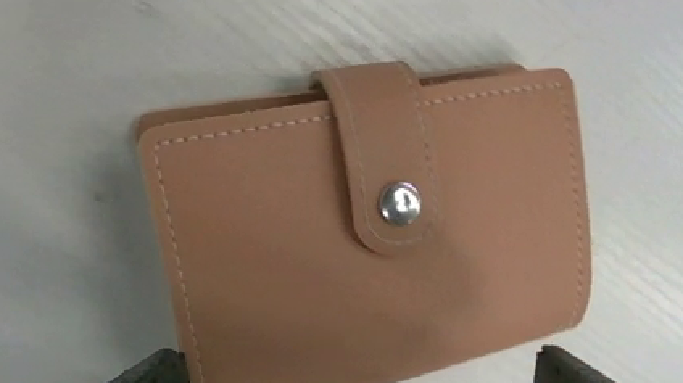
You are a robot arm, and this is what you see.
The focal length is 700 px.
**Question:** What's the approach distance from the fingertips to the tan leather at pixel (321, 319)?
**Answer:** 1.5cm.

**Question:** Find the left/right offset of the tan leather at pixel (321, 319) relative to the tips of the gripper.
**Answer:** Left by 0.9cm.

